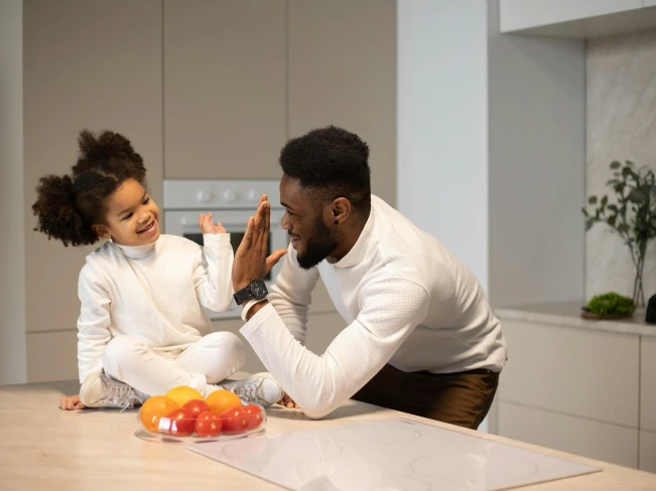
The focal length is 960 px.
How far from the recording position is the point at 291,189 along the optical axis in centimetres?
209

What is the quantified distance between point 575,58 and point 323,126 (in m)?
1.10

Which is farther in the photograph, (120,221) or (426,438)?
(120,221)

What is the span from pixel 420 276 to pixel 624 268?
2.18 m

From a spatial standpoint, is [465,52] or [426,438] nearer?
[426,438]

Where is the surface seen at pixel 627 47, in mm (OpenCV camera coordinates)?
(1218, -806, 3872)

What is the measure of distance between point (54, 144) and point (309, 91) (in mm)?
1066

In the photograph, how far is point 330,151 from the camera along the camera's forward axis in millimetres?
2074

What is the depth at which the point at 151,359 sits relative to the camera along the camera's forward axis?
1977 millimetres

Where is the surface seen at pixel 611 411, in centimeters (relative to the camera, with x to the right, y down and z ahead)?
(100, 58, 335)

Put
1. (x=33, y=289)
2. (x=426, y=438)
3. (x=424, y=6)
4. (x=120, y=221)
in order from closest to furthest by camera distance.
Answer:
(x=426, y=438) → (x=120, y=221) → (x=33, y=289) → (x=424, y=6)

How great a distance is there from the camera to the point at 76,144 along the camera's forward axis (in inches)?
131

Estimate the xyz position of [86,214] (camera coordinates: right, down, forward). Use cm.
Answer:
(-53, -7, 210)

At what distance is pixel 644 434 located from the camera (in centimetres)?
326

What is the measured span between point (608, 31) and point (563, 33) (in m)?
0.17

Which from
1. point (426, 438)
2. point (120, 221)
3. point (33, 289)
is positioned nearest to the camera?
point (426, 438)

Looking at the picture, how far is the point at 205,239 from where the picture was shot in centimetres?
208

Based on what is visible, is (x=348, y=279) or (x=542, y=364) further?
(x=542, y=364)

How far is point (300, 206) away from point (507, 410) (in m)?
1.99

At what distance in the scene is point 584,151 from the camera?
13.3 ft

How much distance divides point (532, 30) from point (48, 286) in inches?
80.5

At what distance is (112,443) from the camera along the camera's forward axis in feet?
5.64

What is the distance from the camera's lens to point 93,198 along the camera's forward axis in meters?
2.07
